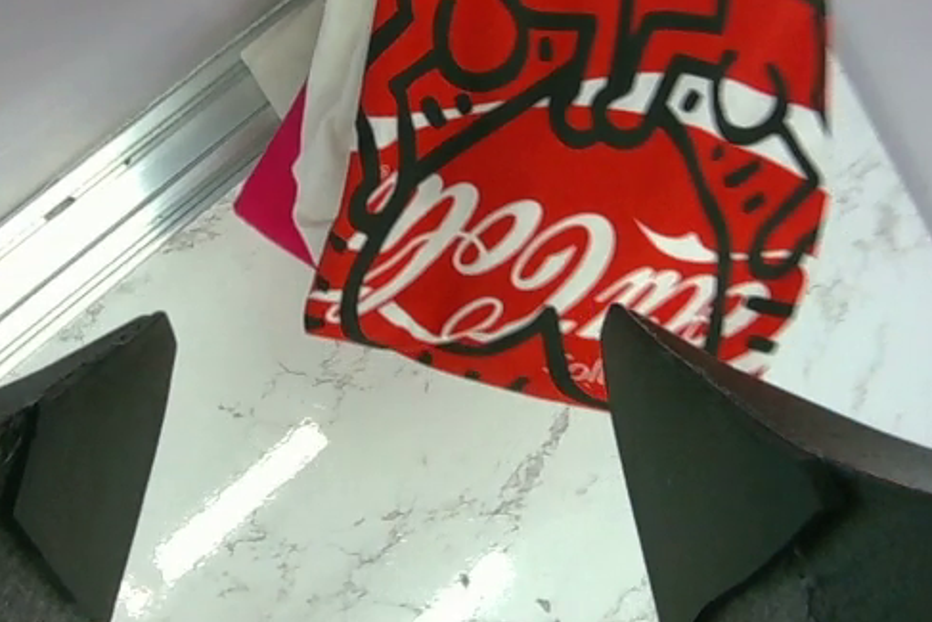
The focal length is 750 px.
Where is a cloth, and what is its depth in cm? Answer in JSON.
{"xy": [586, 104], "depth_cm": 28.5}
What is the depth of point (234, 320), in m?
0.423
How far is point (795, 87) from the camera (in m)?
0.306
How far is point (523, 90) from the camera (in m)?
0.281
